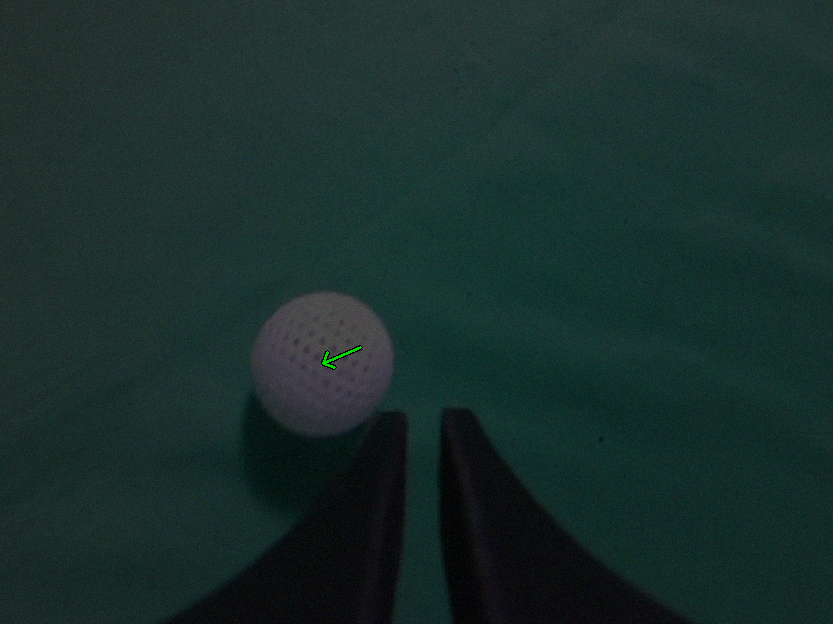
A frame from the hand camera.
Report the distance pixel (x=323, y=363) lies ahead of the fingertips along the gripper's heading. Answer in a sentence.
To be level with pixel (x=323, y=363), the gripper must still advance 44 millimetres.
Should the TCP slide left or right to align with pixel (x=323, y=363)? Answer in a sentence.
To center on pixel (x=323, y=363), the arm must translate left.
